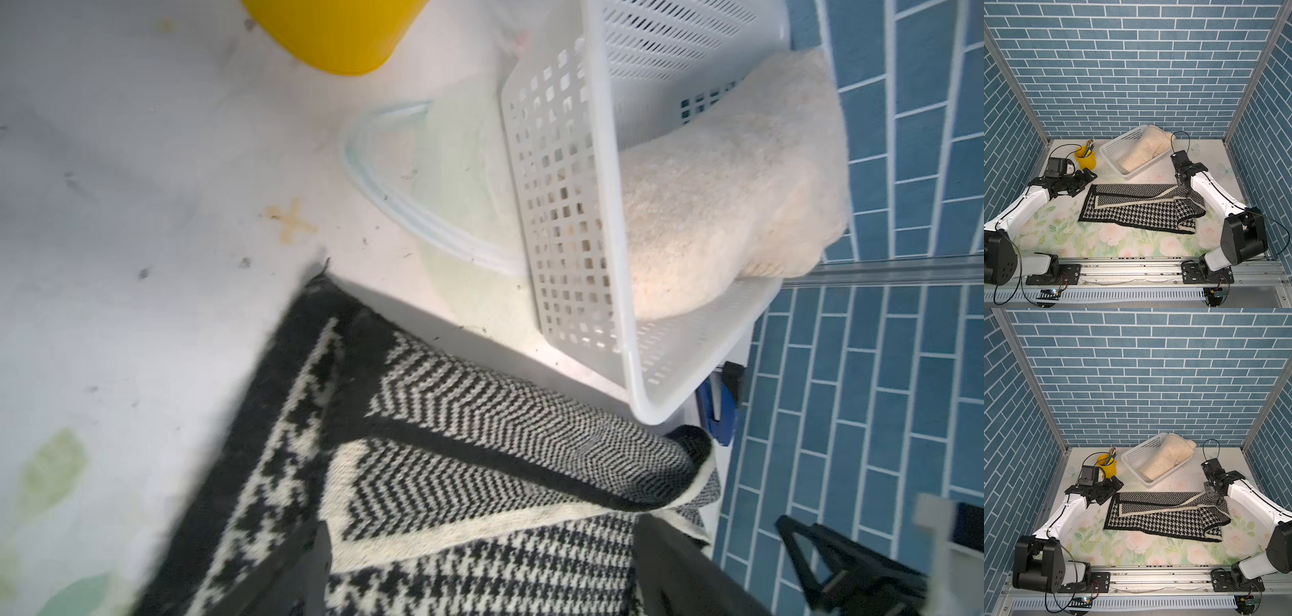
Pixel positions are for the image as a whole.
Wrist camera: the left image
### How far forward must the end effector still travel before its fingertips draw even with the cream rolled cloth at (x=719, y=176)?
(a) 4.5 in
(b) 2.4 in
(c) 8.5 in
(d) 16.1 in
(c)

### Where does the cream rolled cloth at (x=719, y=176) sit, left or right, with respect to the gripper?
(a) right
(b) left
(a)

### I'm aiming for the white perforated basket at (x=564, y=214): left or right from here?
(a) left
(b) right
(b)

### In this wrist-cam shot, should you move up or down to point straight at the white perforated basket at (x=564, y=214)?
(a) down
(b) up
(b)

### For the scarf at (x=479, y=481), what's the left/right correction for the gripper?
Left 0.1 in

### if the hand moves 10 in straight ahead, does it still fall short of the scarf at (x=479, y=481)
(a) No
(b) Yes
(a)

